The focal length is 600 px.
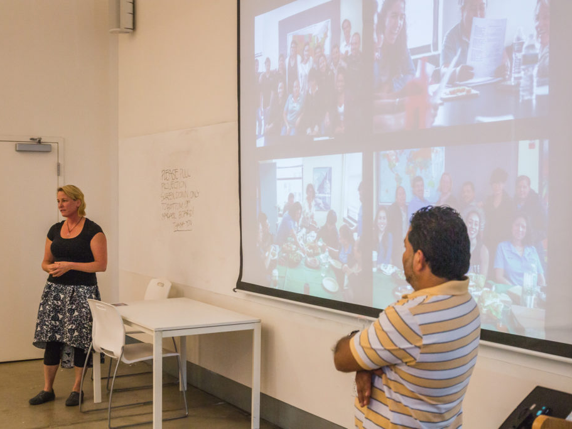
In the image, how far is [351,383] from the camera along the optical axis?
10.6ft

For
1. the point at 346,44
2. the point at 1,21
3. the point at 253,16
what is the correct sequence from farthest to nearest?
the point at 1,21 > the point at 253,16 > the point at 346,44

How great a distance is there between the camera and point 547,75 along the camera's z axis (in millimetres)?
2243

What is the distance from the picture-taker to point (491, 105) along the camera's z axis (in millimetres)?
2437

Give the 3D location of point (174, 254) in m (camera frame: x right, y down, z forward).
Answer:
(-0.93, 0.33, 4.98)

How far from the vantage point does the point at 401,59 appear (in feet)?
9.34

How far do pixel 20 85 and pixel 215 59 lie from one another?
2403 mm

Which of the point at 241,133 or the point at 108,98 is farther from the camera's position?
the point at 108,98

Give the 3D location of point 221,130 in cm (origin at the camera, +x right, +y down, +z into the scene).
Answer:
(-46, -61, 433)

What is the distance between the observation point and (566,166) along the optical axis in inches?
86.7

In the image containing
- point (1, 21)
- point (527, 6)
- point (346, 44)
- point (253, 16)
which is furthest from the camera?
point (1, 21)

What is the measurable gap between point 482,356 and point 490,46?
4.28 ft

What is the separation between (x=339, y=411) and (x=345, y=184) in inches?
49.6

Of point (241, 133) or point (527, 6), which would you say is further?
point (241, 133)

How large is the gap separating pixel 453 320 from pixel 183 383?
3291 millimetres

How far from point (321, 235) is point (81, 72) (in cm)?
379

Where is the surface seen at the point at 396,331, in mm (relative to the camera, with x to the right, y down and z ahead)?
(292, 310, 1575)

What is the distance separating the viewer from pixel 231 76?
13.9ft

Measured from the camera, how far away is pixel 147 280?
17.8 ft

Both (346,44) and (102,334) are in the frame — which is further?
(102,334)

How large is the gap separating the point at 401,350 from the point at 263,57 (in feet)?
8.79

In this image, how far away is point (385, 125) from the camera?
296 cm

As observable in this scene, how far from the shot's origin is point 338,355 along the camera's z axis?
173 centimetres
